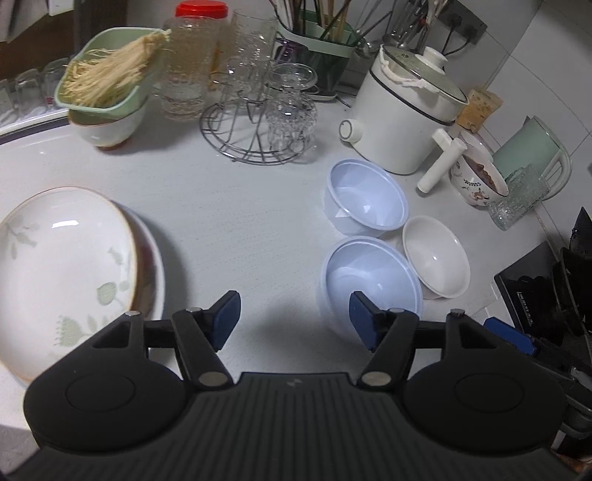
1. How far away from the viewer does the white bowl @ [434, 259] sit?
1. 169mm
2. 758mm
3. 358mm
3. 358mm
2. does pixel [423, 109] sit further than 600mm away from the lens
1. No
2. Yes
1. No
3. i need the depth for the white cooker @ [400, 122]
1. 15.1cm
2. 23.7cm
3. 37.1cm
3. 37.1cm
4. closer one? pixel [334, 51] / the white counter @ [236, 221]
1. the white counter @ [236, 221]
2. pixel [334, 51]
1. the white counter @ [236, 221]
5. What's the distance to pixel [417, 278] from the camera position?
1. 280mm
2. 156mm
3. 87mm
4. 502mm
1. 280mm
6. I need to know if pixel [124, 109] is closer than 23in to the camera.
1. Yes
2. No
1. Yes
